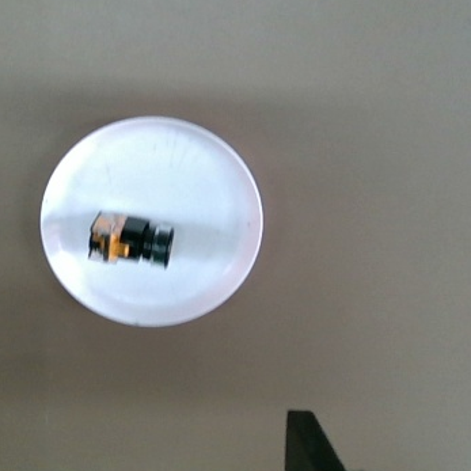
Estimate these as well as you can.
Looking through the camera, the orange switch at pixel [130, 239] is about 16.6 inches away.
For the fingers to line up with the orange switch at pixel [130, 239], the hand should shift 0.8 inches left.
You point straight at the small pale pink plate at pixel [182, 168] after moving 0.9 inches right and 3.1 inches up.
